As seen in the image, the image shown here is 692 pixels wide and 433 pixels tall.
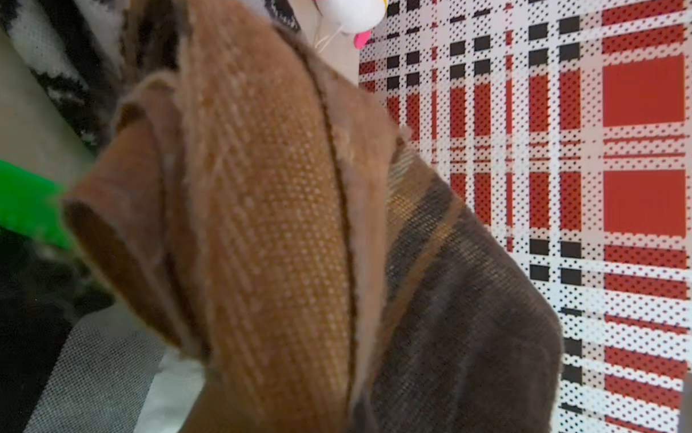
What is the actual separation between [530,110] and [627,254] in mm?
193

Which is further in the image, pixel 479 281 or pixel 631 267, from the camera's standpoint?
pixel 631 267

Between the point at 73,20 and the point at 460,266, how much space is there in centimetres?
25.7

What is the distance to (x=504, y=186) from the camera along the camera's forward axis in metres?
0.540

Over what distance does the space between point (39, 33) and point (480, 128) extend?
506 millimetres

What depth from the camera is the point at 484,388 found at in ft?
0.569

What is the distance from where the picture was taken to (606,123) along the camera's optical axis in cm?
47.7

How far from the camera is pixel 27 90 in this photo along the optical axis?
227mm

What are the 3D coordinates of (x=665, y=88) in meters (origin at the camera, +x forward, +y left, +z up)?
(0.448, -0.353, 0.136)

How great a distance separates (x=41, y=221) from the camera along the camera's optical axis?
0.534 ft

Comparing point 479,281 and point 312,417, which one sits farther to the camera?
point 479,281

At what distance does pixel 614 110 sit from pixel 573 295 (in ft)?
0.699

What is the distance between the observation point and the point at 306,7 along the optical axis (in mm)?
456

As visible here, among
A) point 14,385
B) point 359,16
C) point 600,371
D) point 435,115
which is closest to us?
point 14,385

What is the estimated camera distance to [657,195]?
459 millimetres

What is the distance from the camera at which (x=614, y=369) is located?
1.615 feet

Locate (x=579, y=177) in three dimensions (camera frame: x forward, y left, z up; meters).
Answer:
(0.496, -0.285, 0.048)

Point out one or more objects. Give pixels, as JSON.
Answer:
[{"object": "bunched scarf", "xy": [266, 211]}]
